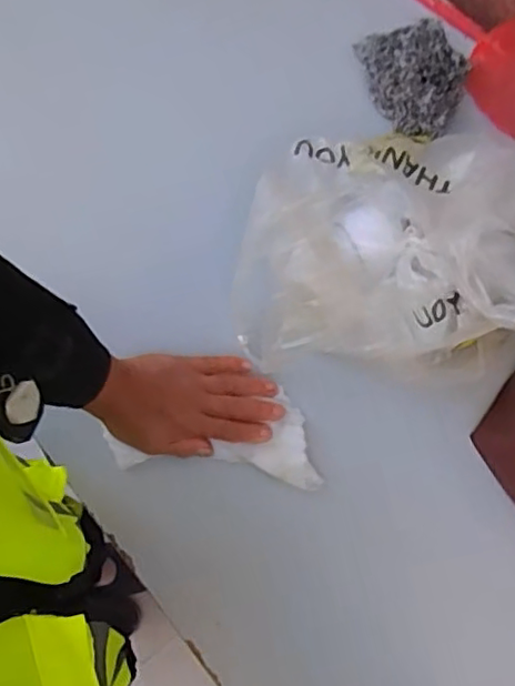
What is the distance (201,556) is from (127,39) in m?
0.793

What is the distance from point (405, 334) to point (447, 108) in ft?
0.802

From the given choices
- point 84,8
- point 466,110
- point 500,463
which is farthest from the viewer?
point 84,8

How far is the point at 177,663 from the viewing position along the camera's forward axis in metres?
1.254

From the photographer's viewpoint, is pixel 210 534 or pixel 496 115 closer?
pixel 210 534

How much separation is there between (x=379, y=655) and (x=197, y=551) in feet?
0.577

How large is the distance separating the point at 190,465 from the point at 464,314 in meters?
0.265

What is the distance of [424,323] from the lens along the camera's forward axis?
0.555m

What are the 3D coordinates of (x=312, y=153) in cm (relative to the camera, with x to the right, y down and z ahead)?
(4.7, -16.2, 58.3)

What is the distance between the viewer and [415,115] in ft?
2.105

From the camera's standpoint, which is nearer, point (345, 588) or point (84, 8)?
point (345, 588)

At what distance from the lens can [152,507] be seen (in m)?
0.575

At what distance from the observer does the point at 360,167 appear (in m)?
0.562

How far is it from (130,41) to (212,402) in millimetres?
683

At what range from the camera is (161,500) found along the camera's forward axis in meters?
0.578

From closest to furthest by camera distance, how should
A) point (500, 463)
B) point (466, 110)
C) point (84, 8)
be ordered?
1. point (500, 463)
2. point (466, 110)
3. point (84, 8)

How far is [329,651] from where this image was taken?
1.799ft

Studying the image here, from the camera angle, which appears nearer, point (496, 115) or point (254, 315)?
point (254, 315)

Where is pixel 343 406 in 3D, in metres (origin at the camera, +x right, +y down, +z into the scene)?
(0.079, 0.060, 0.611)

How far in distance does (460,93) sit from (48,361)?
1.546 feet

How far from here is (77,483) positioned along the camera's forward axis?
1.881ft

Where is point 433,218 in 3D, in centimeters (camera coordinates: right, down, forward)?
(13.5, -9.5, 51.9)

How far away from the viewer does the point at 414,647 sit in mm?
553
